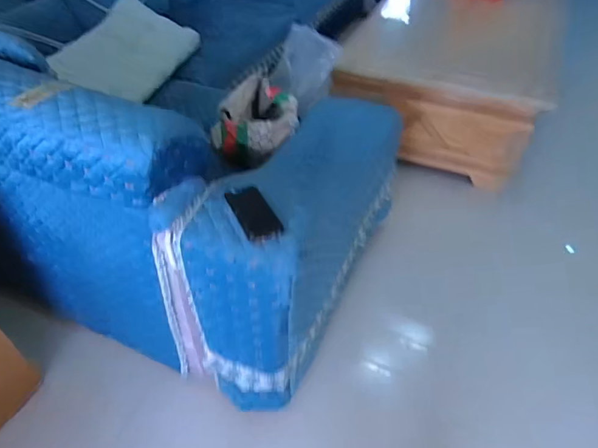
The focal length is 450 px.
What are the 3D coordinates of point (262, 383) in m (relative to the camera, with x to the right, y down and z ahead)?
(-0.093, 0.407, 1.132)

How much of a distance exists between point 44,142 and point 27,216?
336mm

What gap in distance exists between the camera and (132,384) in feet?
4.772

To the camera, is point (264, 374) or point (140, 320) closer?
point (264, 374)

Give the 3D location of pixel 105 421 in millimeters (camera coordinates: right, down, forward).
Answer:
(-614, 628, 1368)

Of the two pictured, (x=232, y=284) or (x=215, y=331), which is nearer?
(x=232, y=284)

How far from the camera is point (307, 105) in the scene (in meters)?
1.735

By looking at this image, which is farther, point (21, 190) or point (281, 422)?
point (281, 422)

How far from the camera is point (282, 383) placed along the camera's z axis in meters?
1.165

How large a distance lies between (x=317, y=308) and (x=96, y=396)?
2.653 feet

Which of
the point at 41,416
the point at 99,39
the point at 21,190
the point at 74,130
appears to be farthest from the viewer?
the point at 99,39

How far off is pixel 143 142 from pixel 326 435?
1106 millimetres

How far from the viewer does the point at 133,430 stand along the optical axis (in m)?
1.364

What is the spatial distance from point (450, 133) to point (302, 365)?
1.276m

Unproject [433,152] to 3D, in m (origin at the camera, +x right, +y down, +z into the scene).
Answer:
(0.643, -0.344, 2.259)

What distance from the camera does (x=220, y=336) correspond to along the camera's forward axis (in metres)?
1.076

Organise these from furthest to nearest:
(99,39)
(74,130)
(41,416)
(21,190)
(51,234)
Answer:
(99,39) > (41,416) > (51,234) > (21,190) > (74,130)

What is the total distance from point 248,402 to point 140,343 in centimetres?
41.4

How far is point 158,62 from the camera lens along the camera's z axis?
5.791 ft

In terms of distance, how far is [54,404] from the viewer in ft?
4.444

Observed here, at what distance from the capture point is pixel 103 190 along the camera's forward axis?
899mm

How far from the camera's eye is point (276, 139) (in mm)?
1409

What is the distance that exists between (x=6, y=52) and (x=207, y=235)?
73.7 cm
